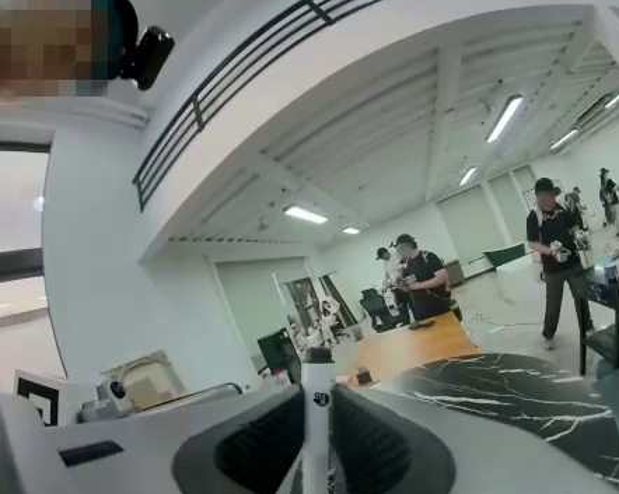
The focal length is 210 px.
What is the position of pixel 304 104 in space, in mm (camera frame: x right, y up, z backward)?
(-42, 1069, -1461)

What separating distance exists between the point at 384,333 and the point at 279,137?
7.851 ft

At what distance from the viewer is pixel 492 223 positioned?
496.1cm

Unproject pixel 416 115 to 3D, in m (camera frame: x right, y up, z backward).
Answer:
(1.315, 1.700, -2.330)

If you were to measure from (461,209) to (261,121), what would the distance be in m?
6.146

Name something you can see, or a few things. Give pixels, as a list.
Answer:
- black cap (317, 357)

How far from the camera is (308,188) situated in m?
3.142

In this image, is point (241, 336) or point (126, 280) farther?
point (241, 336)

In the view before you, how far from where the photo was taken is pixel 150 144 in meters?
2.965

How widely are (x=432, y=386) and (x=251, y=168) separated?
2.278 metres

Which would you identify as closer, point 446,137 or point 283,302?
point 446,137

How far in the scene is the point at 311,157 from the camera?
8.509 ft

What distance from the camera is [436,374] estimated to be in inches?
25.33

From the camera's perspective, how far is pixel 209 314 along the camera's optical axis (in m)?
3.189

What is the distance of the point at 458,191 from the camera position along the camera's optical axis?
548.2 cm

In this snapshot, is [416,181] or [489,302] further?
[416,181]

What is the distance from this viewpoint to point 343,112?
202.7cm

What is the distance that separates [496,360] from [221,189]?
2.857 metres
